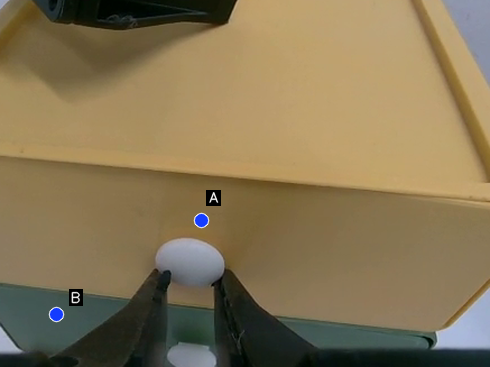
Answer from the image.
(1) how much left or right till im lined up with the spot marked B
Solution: Probably 0.056 m left.
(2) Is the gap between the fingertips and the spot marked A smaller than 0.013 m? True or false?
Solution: false
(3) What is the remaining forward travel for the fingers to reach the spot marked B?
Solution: 0.010 m in the pointing direction.
